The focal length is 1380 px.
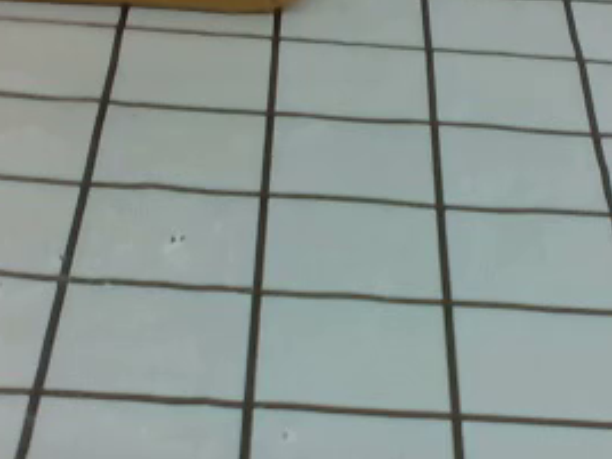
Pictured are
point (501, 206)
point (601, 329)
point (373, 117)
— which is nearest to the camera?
point (601, 329)

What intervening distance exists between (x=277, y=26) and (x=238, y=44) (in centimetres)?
1.7

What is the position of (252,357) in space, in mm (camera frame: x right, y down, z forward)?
(-13, 30, 325)

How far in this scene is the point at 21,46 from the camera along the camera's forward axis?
0.424 meters

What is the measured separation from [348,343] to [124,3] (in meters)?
0.164

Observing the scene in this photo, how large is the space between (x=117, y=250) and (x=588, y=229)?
0.125 metres

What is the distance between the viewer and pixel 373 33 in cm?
44.3

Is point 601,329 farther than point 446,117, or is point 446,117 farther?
point 446,117

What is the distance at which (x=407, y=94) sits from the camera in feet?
1.369

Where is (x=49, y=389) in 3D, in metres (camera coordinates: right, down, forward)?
(-0.058, 0.036, 0.314)

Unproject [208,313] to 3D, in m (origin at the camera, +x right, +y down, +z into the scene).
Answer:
(-0.024, 0.021, 0.336)

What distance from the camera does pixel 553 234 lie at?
36.9 cm

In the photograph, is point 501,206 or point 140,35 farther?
point 140,35

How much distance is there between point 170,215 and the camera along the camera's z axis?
0.365 meters

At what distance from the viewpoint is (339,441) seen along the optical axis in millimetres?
305

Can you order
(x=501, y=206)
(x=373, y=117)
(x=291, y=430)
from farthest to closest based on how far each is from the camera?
(x=373, y=117), (x=501, y=206), (x=291, y=430)

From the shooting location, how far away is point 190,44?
0.431 meters

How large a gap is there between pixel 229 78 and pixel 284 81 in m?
0.016

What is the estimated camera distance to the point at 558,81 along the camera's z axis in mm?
428

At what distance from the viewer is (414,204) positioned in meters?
0.375

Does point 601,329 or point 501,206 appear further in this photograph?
point 501,206

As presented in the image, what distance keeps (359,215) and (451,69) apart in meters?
0.080

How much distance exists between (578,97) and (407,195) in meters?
0.076
